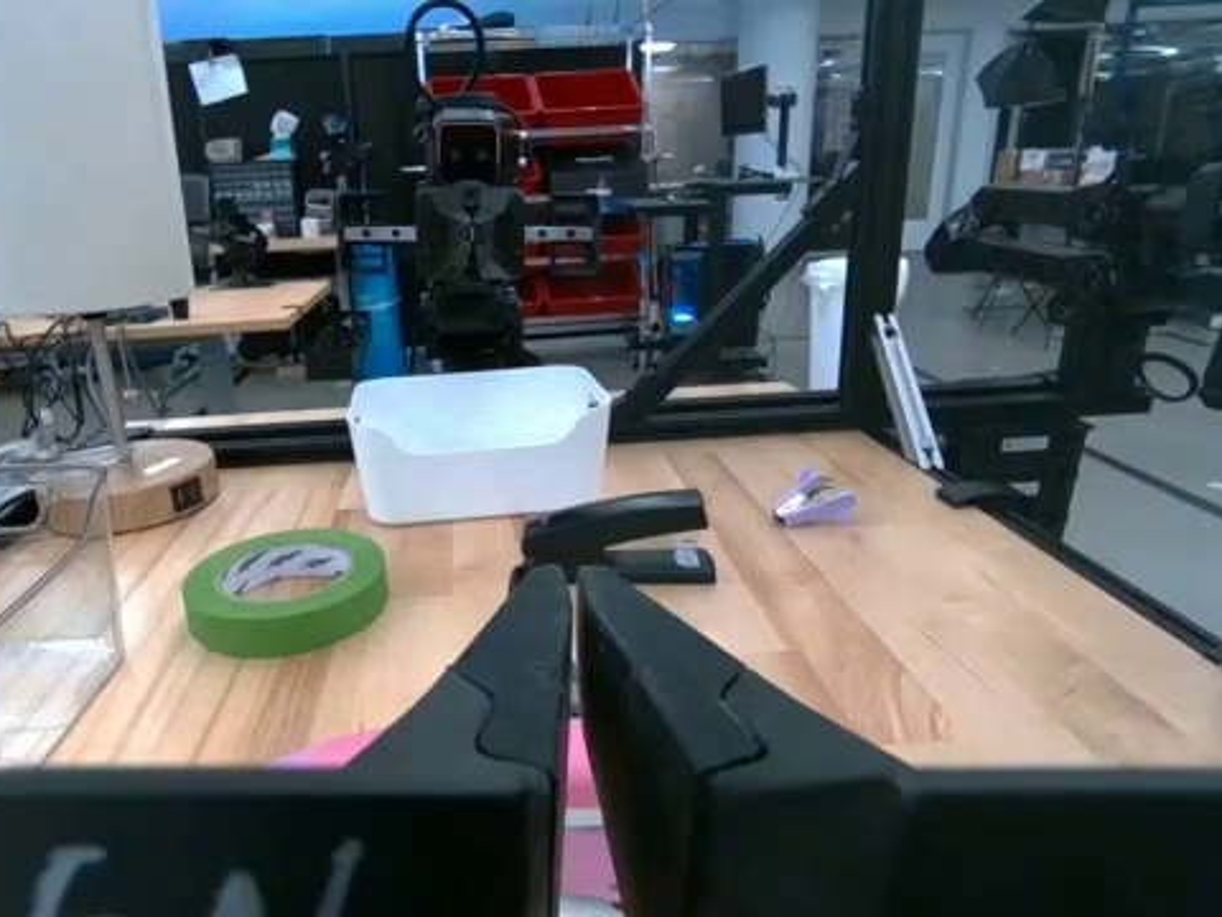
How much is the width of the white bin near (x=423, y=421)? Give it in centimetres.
18.5
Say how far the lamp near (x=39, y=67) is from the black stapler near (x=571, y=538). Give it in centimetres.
45.3
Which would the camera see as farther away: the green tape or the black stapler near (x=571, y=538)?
black stapler
